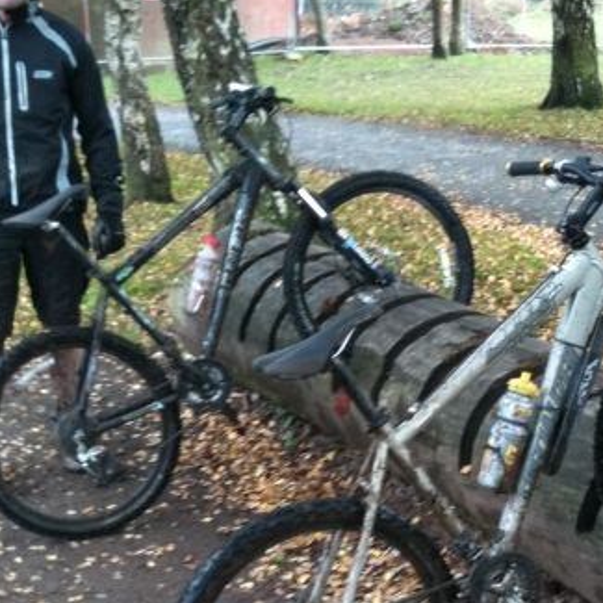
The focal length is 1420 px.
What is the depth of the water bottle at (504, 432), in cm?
407.4
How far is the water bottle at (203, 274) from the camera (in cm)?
623.0
